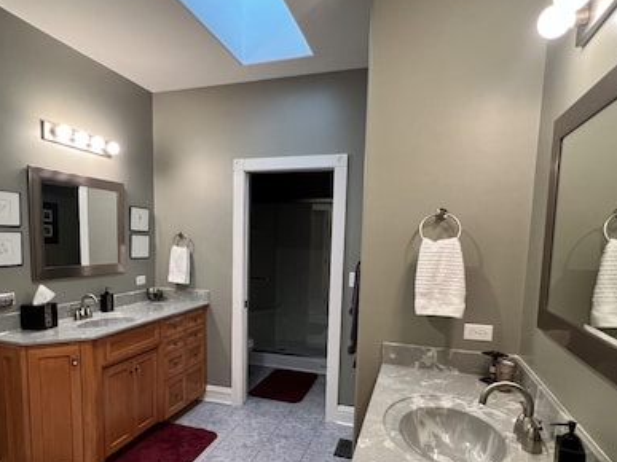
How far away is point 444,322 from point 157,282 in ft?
8.56

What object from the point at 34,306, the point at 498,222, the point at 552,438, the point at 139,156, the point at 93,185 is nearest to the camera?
the point at 552,438

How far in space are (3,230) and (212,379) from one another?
2050 millimetres

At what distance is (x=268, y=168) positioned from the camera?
3.39 meters

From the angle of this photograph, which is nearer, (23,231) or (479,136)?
(479,136)

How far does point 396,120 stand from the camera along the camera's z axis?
6.62 ft

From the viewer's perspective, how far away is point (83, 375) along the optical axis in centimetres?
215

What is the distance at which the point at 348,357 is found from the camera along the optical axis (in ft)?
10.5

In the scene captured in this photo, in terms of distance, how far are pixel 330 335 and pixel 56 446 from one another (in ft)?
6.55

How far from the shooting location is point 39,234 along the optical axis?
2.44 meters

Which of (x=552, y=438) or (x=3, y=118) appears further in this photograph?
(x=3, y=118)

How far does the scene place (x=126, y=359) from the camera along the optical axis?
8.19 feet

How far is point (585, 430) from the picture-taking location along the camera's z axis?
1135mm

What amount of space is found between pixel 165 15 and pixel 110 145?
1059mm

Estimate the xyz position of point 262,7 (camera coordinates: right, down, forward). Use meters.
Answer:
(-0.33, -1.46, 2.96)

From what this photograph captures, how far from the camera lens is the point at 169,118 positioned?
3.62m

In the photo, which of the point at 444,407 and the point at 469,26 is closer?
the point at 444,407

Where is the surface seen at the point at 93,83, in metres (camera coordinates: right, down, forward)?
(-1.56, -1.03, 2.99)

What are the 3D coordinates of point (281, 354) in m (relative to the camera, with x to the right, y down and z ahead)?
(-0.34, 1.50, 4.74)

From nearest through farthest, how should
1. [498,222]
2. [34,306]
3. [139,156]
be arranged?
1. [498,222]
2. [34,306]
3. [139,156]

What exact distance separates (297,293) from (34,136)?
3.48 metres

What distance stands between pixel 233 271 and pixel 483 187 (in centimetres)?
213

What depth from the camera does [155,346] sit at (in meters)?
2.80
